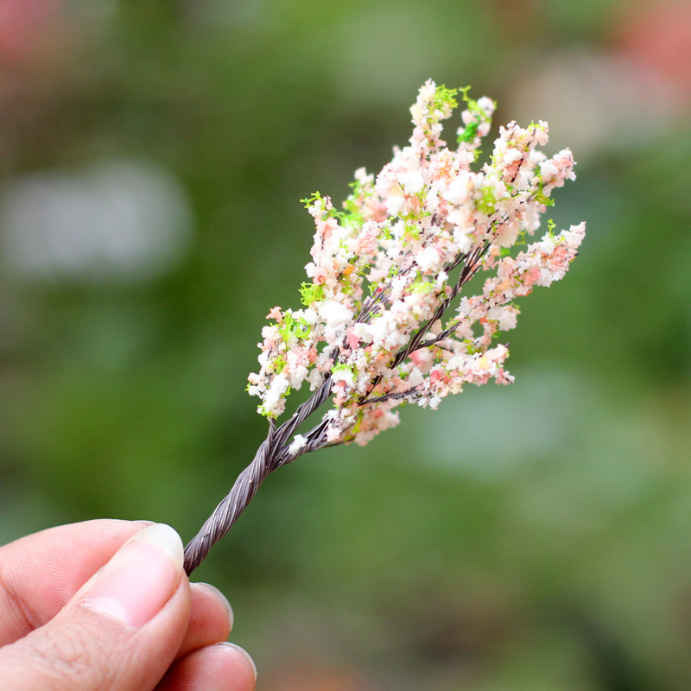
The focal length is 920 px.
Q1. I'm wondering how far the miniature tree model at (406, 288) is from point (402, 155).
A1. 2cm

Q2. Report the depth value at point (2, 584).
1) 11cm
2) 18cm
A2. 2)

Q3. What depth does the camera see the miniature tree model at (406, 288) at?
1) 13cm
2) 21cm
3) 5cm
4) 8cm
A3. 1)

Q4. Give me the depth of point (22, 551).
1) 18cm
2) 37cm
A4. 1)

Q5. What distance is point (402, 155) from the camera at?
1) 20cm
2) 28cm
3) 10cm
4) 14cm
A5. 4)

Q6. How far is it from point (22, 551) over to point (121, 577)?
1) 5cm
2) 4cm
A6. 1)

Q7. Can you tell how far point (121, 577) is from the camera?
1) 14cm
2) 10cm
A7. 1)

